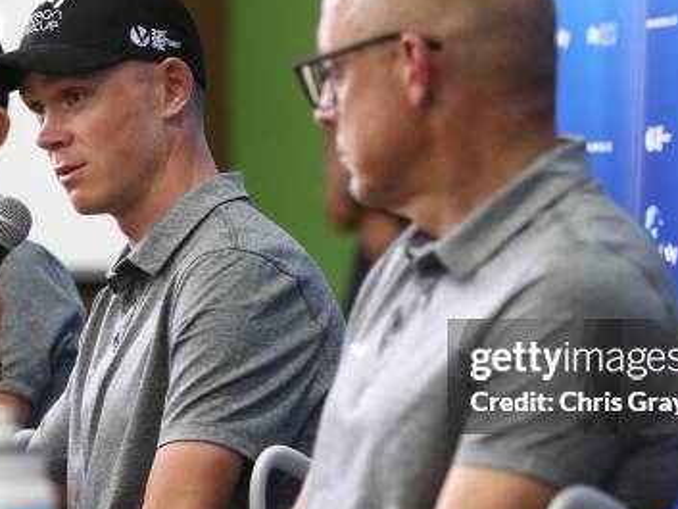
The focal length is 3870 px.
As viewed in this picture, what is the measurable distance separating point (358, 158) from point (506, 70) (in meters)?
0.22

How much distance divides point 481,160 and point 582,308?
387 mm

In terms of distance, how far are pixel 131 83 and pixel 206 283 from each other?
465 mm

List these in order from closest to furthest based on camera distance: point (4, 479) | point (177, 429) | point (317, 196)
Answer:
1. point (4, 479)
2. point (177, 429)
3. point (317, 196)

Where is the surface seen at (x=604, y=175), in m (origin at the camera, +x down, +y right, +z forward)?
(-0.13, 0.45, 6.61)

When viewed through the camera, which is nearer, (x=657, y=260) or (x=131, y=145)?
(x=657, y=260)

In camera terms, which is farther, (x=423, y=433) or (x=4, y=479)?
(x=423, y=433)

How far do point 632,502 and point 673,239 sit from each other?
259cm

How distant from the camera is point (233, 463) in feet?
15.9

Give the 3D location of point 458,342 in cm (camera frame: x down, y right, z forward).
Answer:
(9, 12, 378)

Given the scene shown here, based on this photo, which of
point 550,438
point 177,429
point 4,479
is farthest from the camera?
point 177,429

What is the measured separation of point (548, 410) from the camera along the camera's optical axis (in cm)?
360

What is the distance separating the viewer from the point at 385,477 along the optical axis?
3821 millimetres

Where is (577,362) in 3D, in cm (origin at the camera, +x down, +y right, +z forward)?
(10, 22, 365)

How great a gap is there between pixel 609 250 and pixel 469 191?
0.31 meters

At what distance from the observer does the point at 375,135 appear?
4090mm

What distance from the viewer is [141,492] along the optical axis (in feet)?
16.8

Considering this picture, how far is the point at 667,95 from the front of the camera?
20.9 ft

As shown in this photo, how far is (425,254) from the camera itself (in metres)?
4.00

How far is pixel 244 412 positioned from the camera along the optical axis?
16.1ft

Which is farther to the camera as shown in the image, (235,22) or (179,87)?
(235,22)

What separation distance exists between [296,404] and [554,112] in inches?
41.0

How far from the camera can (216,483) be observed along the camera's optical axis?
15.8 ft
